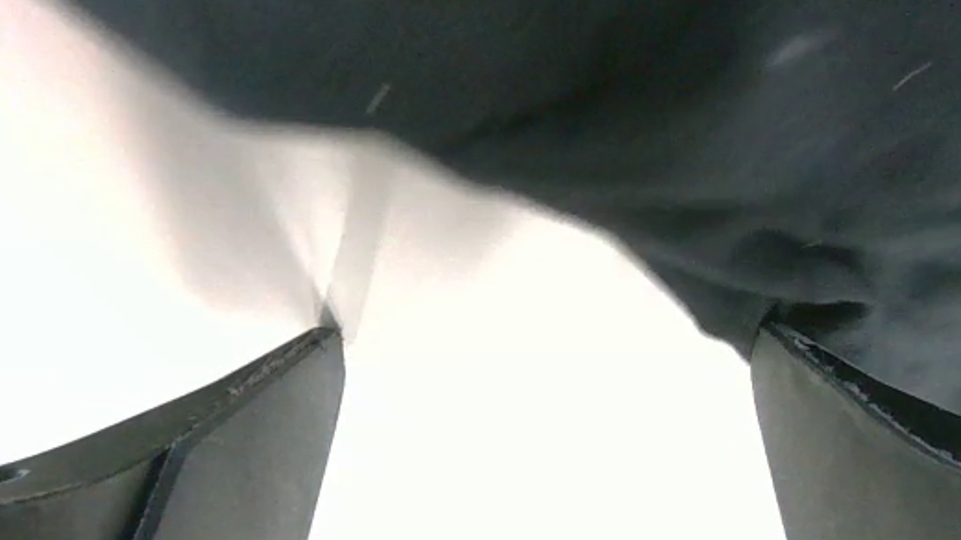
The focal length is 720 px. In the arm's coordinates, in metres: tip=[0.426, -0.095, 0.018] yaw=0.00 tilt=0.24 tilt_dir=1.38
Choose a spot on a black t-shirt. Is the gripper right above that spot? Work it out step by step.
Black t-shirt: pixel (797, 45)
Going straight down, the gripper lands at: (542, 342)
Offset right in the picture ~ 0.034 m
Offset up in the picture ~ 0.068 m
Picture right, in the arm's axes = (cos(yaw), sin(yaw)) = (cos(0.00), sin(0.00)) = (1.000, 0.000)
Picture up, in the arm's axes = (-sin(yaw), cos(yaw)) = (0.000, 1.000)
Move = offset right * picture right + offset up * picture up = 0.034 * (1.000, 0.000) + 0.068 * (0.000, 1.000) = (0.034, 0.068) m
Goal = tip + move = (0.426, -0.095) + (0.034, 0.068) = (0.460, -0.027) m
Distance to move = sqrt(0.034**2 + 0.068**2) = 0.076 m
Lined up (within 0.02 m)? 0.076 >= 0.02, so no
